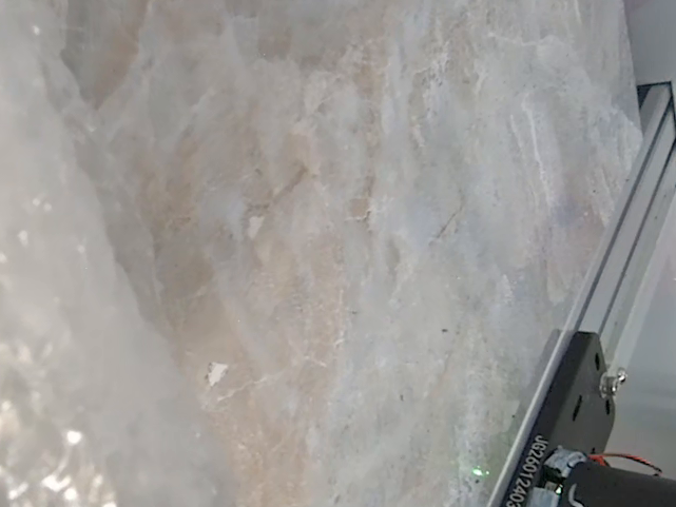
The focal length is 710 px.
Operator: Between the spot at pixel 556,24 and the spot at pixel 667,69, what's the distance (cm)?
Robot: around 19.2 cm
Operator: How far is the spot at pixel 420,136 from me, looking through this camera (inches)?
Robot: around 11.2 in
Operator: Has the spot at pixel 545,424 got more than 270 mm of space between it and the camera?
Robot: yes
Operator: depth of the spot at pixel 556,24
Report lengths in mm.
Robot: around 413 mm
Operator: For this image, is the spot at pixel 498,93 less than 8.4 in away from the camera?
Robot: no
